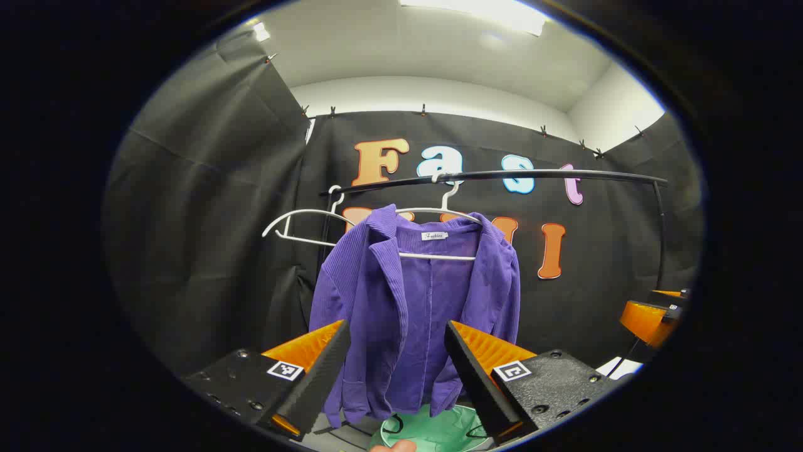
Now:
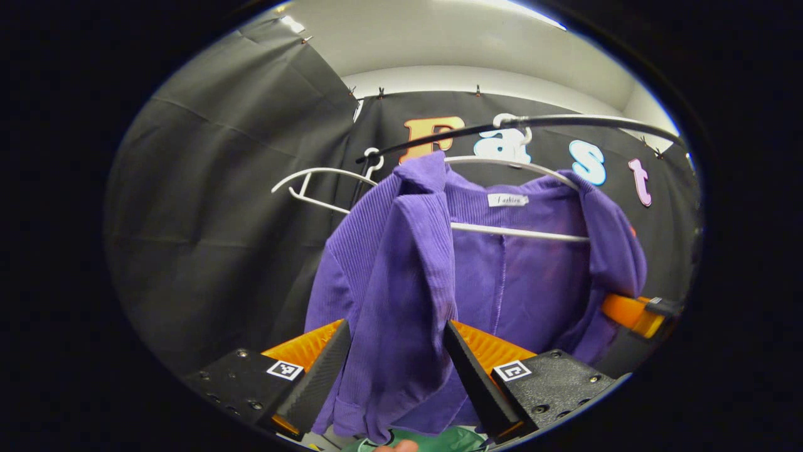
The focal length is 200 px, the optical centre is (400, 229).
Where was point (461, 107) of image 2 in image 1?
[407, 127]
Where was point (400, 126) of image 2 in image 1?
[350, 148]
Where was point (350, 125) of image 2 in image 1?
[303, 146]
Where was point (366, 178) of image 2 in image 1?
[332, 213]
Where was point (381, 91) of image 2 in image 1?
[333, 111]
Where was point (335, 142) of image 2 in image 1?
[290, 166]
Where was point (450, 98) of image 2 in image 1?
[397, 118]
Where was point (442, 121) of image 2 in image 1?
[389, 143]
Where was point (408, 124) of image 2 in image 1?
[358, 147]
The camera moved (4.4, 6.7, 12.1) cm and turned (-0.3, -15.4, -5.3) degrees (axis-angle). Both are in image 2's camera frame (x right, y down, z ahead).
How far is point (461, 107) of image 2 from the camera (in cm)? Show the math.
In image 1: (407, 127)
Lens distortion: too large to triangulate
Depth ≈ 73.3 cm
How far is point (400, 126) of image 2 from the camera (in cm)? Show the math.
In image 1: (350, 148)
Lens distortion: too large to triangulate
Depth ≈ 81.9 cm
